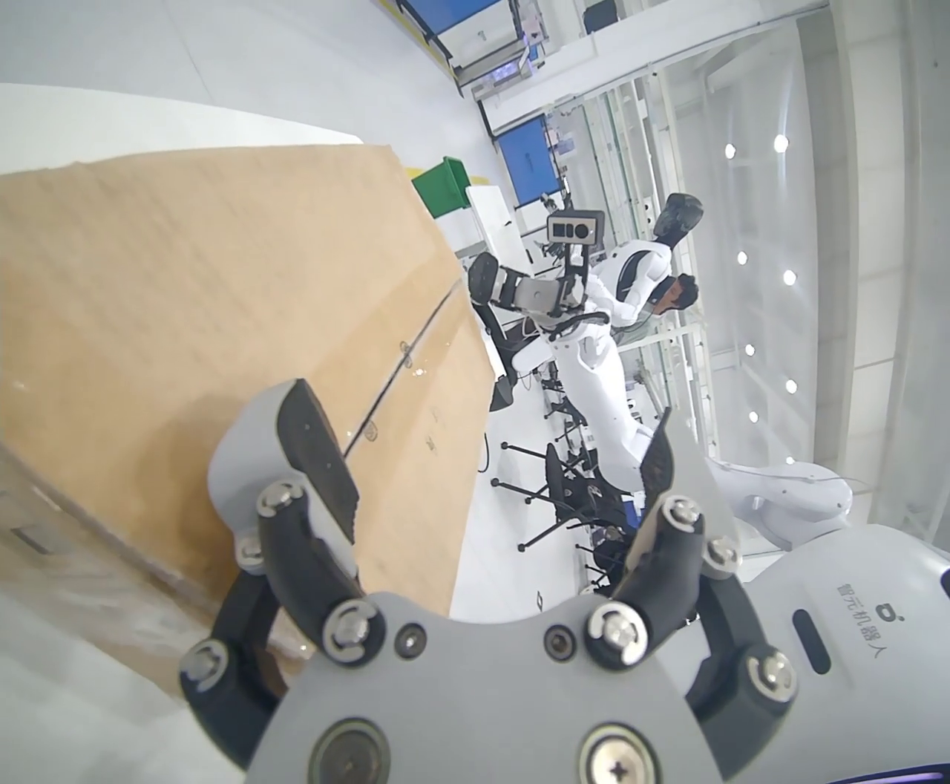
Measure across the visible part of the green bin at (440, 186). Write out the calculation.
Physical span ≈ 23.7 cm
Opposite edges: (433, 167), (458, 208)
Apparent span = √((458 − 433)² + (208 − 167)²) = 48 px
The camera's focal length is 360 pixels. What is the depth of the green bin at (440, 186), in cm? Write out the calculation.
Depth = focal length × physical span ÷ apparent span = 360 × 23.7 ÷ 48 = 177.8 cm
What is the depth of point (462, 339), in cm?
32.1
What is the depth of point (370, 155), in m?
0.247
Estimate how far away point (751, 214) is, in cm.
482.6
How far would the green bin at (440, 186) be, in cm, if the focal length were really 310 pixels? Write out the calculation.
Depth = focal length × physical span ÷ apparent span = 310 × 23.7 ÷ 48 = 153.1 cm
